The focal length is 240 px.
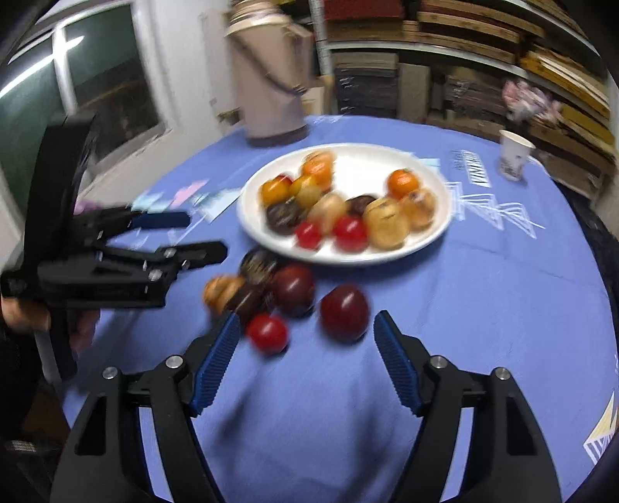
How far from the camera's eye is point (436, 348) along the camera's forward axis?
0.156m

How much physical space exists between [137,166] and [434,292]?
147.3 cm

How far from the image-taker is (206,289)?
7.64 inches

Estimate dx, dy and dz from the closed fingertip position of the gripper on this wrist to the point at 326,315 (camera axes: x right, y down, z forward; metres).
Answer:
(0.014, 0.006, 0.035)

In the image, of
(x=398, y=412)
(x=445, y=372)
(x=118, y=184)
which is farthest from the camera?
(x=118, y=184)

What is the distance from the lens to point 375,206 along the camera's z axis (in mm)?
205

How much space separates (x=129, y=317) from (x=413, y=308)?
0.976 feet

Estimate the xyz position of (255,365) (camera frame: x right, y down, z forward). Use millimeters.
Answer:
(-40, 86, 169)

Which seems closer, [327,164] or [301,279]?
[301,279]

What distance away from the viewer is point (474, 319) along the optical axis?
0.538 feet

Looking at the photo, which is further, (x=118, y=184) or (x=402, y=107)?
(x=402, y=107)

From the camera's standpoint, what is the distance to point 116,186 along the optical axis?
3.129 ft

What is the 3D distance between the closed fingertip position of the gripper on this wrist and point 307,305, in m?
0.055

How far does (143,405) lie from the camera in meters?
0.058

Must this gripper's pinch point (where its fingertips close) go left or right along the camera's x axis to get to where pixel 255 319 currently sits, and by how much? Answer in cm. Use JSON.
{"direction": "left", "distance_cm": 3.8}

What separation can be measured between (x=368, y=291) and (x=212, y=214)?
248mm

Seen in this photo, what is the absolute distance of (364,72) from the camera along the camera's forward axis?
1.034 metres

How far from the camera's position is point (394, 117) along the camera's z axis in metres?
1.171

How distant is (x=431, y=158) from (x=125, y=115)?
156.9cm

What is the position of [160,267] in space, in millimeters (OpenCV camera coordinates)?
(-83, 7, 118)

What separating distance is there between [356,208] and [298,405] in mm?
193

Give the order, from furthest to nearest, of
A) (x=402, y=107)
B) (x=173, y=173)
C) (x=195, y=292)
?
(x=402, y=107) → (x=173, y=173) → (x=195, y=292)

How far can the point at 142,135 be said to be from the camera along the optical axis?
1.053 metres

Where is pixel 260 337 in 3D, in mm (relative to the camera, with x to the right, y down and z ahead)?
(-32, 59, 161)

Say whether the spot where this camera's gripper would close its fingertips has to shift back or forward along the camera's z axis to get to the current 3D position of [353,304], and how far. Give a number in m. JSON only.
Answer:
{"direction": "forward", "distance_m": 0.029}

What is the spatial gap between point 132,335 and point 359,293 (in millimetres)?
233

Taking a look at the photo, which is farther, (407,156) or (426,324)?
(407,156)
